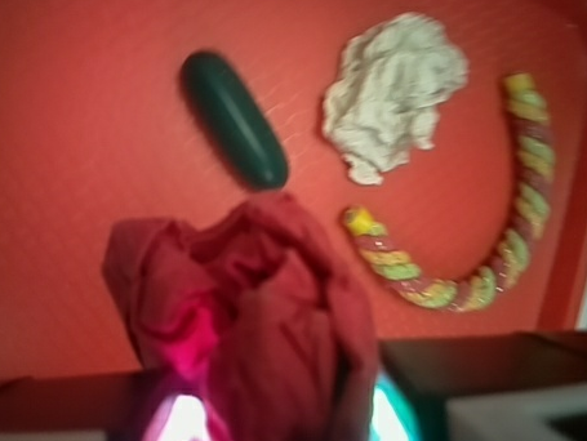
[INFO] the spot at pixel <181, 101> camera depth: 0.195 metres.
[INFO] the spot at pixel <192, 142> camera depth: 0.199 metres.
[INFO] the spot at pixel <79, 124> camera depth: 0.186 metres.
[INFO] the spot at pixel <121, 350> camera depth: 0.202 metres.
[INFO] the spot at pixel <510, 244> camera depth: 0.244 metres.
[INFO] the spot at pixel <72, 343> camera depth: 0.196 metres.
